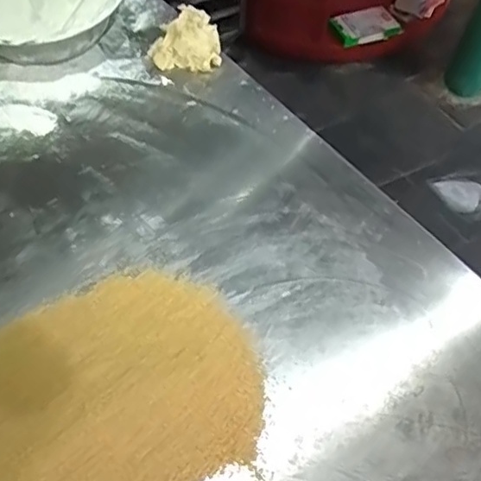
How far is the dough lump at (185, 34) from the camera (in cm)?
88.1
